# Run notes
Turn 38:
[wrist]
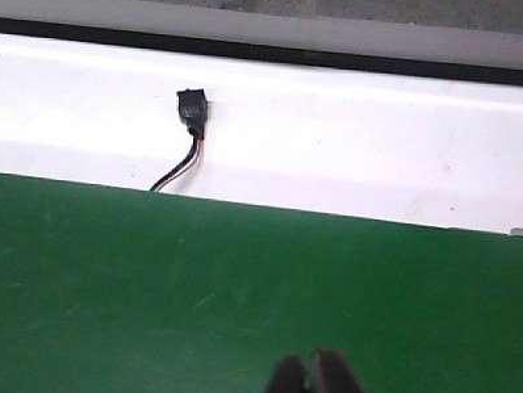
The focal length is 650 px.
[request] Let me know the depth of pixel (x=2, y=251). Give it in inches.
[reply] The range from the camera to pixel (x=2, y=251) is 14.6 inches.
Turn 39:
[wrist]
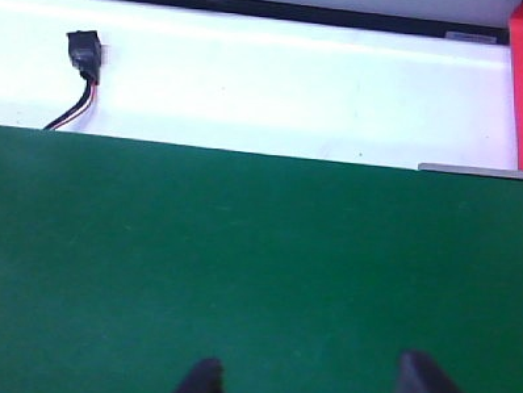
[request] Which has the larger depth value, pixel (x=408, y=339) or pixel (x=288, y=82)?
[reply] Depth comparison of pixel (x=408, y=339) and pixel (x=288, y=82): the farther is pixel (x=288, y=82).
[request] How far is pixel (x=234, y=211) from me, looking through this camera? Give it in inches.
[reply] The range from the camera to pixel (x=234, y=211) is 12.8 inches.
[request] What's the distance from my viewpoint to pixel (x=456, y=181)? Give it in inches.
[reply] From where the picture was taken, pixel (x=456, y=181) is about 13.1 inches away.
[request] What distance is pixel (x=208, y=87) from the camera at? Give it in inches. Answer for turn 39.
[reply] Relative to the camera, pixel (x=208, y=87) sits at a depth of 18.2 inches.
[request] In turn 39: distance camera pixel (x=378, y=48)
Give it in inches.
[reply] Looking through the camera, pixel (x=378, y=48) is about 18.9 inches away.
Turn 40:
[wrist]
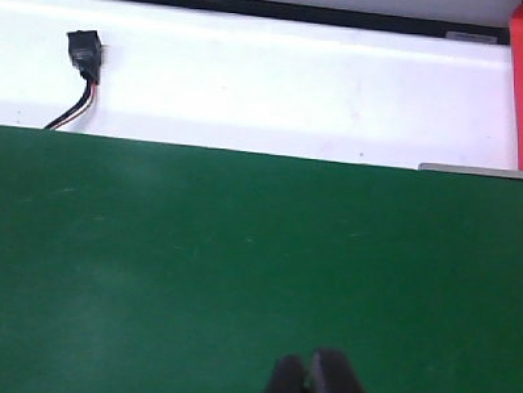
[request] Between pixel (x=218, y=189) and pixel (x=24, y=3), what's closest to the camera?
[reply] Comparing pixel (x=218, y=189) with pixel (x=24, y=3), the nearer to the camera is pixel (x=218, y=189).
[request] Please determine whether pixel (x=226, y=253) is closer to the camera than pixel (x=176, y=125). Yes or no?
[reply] Yes
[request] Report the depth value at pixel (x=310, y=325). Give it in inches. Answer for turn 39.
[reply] Pixel (x=310, y=325) lies at roughly 11.6 inches from the camera.
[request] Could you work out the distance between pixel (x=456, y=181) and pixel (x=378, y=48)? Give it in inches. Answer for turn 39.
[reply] Pixel (x=378, y=48) lies at a distance from pixel (x=456, y=181) of about 7.0 inches.
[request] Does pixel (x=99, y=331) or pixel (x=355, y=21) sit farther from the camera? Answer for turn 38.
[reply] Of pixel (x=99, y=331) and pixel (x=355, y=21), the camera is farther from pixel (x=355, y=21).
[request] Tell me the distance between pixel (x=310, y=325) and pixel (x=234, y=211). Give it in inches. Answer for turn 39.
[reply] The real-world distance between pixel (x=310, y=325) and pixel (x=234, y=211) is approximately 2.8 inches.
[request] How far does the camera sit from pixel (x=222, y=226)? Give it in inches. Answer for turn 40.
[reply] The depth of pixel (x=222, y=226) is 12.6 inches.
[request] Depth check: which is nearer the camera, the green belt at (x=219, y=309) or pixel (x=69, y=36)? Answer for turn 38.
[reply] In the depth comparison of the green belt at (x=219, y=309) and pixel (x=69, y=36), the closer one is the green belt at (x=219, y=309).
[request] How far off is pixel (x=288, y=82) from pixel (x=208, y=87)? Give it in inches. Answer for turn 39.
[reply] Between pixel (x=208, y=87) and pixel (x=288, y=82), the distance is 2.2 inches.
